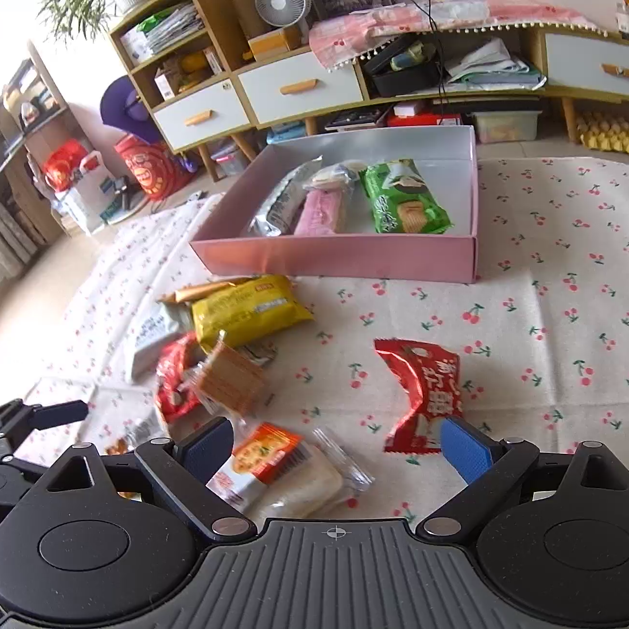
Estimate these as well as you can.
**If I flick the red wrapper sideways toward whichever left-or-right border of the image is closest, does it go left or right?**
Right

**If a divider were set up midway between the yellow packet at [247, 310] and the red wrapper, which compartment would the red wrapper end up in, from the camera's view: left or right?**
Right

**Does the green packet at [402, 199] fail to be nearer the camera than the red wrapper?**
Yes

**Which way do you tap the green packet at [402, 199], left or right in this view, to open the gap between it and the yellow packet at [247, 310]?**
Right

